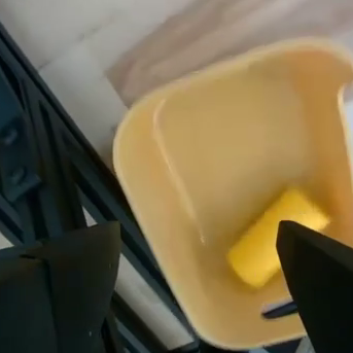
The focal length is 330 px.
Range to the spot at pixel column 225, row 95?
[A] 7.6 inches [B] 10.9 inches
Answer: A
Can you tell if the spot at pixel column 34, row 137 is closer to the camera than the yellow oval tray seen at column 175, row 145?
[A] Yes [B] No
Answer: A
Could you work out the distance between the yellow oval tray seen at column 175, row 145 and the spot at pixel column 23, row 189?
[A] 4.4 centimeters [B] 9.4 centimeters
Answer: B
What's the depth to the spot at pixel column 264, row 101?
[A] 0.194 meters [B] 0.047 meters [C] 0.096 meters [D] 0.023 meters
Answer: A
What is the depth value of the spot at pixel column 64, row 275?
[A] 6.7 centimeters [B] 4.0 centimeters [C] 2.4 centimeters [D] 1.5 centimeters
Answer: A
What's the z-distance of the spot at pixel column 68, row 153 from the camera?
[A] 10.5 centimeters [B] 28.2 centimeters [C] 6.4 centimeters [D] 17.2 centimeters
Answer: D
